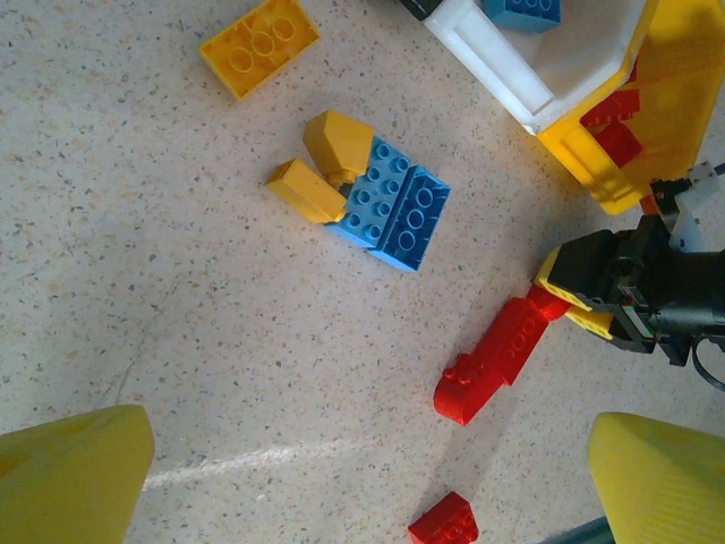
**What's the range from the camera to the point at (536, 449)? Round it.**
Around 40 cm

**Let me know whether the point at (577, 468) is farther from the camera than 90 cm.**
No

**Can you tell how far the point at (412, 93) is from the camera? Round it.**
Around 31 cm

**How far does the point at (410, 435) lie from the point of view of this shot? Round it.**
Around 33 cm

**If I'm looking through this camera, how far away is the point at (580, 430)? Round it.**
Around 43 cm

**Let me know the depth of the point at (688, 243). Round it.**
Around 32 cm

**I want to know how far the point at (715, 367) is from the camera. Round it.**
Around 56 cm

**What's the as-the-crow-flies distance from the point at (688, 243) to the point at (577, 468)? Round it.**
Around 24 cm

